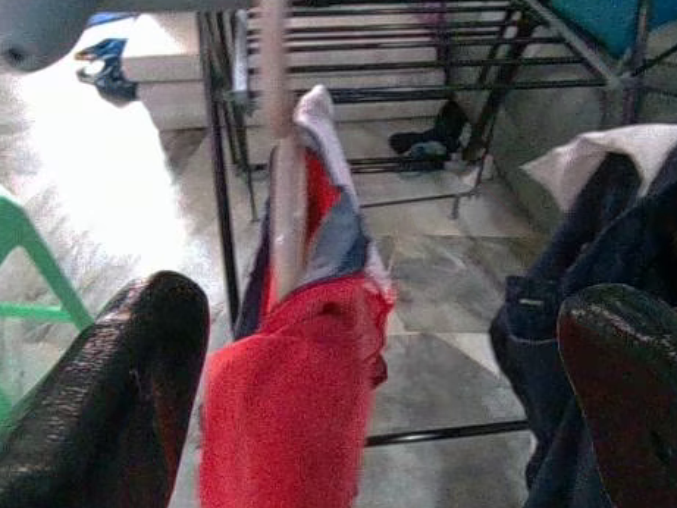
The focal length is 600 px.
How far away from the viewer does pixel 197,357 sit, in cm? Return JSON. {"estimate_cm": 9.5}
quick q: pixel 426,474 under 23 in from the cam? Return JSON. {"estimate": false}
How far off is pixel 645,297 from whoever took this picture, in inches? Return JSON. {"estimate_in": 3.4}
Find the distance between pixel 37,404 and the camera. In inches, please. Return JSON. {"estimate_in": 2.5}
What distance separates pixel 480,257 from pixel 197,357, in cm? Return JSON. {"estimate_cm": 120.4}
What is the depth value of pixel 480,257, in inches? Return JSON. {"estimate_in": 49.4}
